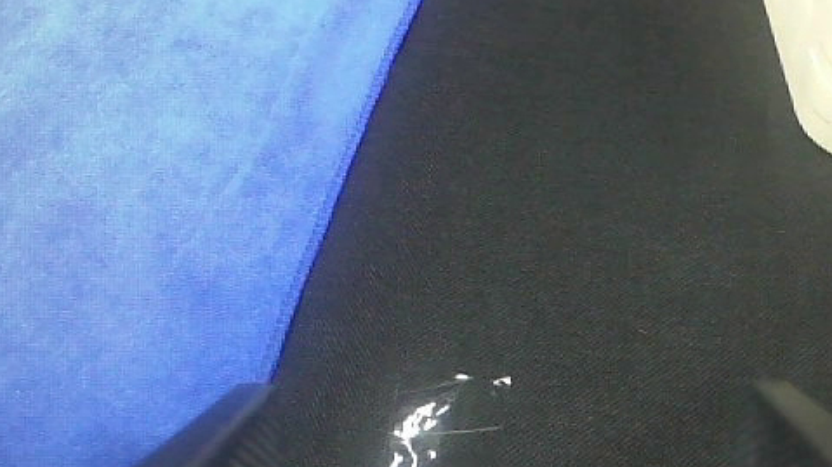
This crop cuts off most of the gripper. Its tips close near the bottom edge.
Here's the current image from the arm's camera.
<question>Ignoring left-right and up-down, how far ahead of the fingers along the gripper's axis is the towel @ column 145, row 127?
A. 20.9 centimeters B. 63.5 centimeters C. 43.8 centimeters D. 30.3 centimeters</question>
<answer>D. 30.3 centimeters</answer>
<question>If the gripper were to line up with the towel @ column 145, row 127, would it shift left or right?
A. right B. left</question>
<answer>B. left</answer>
